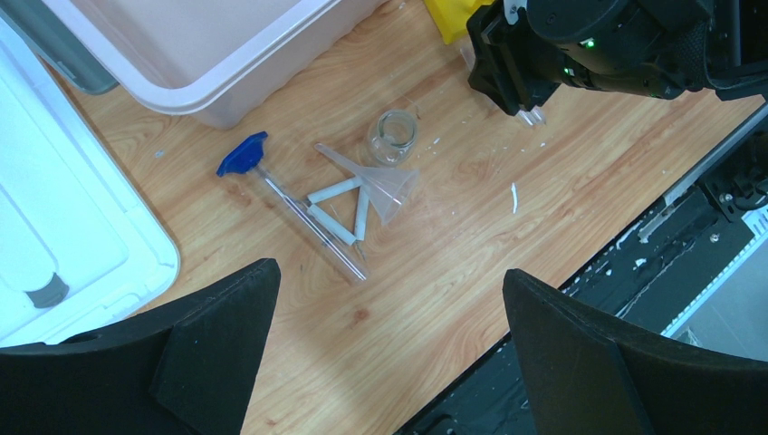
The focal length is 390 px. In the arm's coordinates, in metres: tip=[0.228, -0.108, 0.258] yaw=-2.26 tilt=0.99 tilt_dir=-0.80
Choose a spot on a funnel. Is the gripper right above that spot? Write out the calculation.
Funnel: pixel (388, 181)
Going straight down, the gripper lands at: (349, 264)
Gap right in the picture: about 0.033 m
Gap up in the picture: about 0.080 m
Picture right, in the arm's axes = (cos(yaw), sin(yaw)) = (cos(-2.26), sin(-2.26)) = (-0.636, -0.772)
Picture up, in the arm's axes = (-sin(yaw), cos(yaw)) = (0.772, -0.636)
Move = gap right * picture right + gap up * picture up = 0.033 * (-0.636, -0.772) + 0.080 * (0.772, -0.636) = (0.041, -0.076) m
New position = tip + move = (0.228, -0.108) + (0.041, -0.076) = (0.269, -0.184) m
Length of the move = sqrt(0.041^2 + (-0.076)^2) = 0.086 m
Lined up (within 0.02 m)? 0.086 >= 0.02, so no
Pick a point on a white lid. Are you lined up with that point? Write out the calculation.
White lid: pixel (83, 236)
Going straight down, the gripper lands at: (349, 264)
Gap right in the picture: about -0.238 m
Gap up in the picture: about 0.020 m
Picture right, in the arm's axes = (cos(yaw), sin(yaw)) = (cos(-2.26), sin(-2.26)) = (-0.636, -0.772)
Picture up, in the arm's axes = (-sin(yaw), cos(yaw)) = (0.772, -0.636)
Move = gap right * picture right + gap up * picture up = -0.238 * (-0.636, -0.772) + 0.020 * (0.772, -0.636) = (0.167, 0.171) m
New position = tip + move = (0.228, -0.108) + (0.167, 0.171) = (0.395, 0.063) m
Length of the move = sqrt(0.167^2 + 0.171^2) = 0.239 m
Lined up (within 0.02 m)? 0.239 >= 0.02, so no
